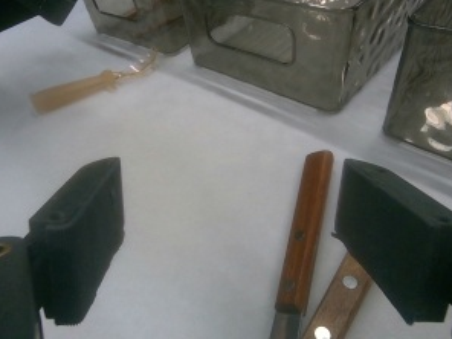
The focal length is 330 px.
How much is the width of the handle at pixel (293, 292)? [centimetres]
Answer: It measures about 1.4cm.
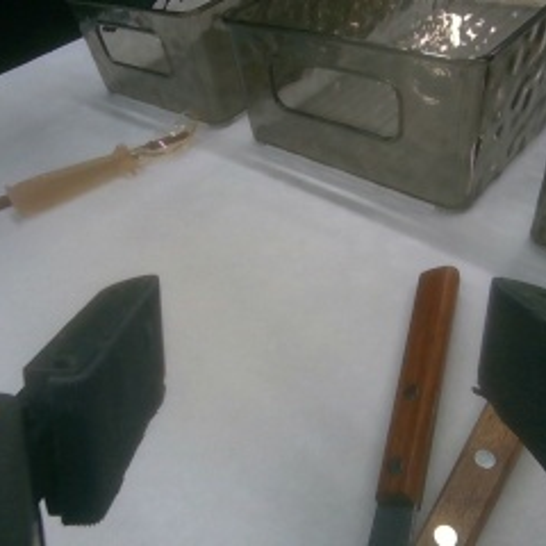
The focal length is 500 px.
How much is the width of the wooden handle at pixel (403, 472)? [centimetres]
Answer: It measures about 1.3cm.
